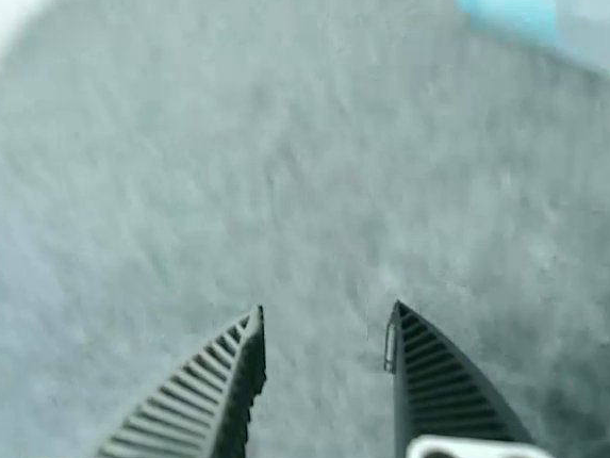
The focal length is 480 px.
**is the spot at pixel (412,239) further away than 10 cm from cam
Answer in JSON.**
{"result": true}

